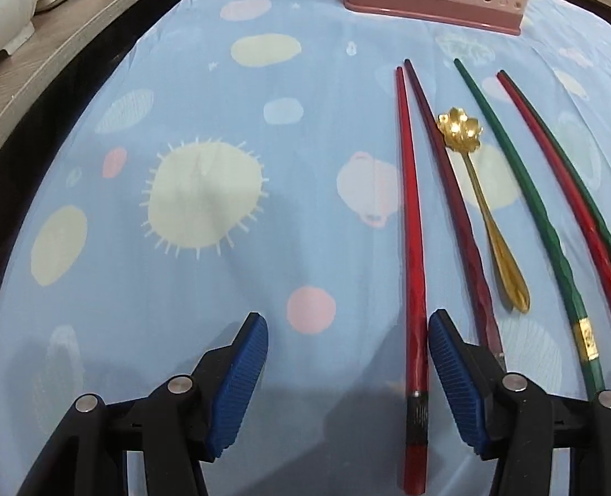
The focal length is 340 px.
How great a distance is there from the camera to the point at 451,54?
215 millimetres

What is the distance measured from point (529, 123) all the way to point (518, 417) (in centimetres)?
19.4

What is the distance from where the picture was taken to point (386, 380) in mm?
117

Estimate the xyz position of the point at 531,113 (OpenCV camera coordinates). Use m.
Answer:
(0.150, -0.090, 0.180)

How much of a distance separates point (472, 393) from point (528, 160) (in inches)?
6.00

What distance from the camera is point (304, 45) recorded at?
222 millimetres

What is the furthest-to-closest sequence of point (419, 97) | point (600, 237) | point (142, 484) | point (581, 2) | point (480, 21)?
point (581, 2) > point (480, 21) > point (419, 97) > point (600, 237) > point (142, 484)

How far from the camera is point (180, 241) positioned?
5.85 inches

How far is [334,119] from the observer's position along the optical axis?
18.1 cm

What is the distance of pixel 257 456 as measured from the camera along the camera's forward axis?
0.11m

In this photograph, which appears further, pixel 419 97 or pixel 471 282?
pixel 419 97

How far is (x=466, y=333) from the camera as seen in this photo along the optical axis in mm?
122

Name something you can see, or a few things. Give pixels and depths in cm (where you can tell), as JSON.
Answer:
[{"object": "red chopstick", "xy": [412, 255], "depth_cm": 13.9}, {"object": "wooden counter", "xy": [66, 28]}, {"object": "gold flower-bowl spoon", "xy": [461, 132], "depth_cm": 16.4}]

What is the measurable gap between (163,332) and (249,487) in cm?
6.9

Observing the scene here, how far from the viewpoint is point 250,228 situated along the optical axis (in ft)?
0.49

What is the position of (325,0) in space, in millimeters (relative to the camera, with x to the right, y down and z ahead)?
(12, -235, 264)

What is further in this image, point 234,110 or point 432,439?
point 234,110

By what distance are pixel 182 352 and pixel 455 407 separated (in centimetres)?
10.0
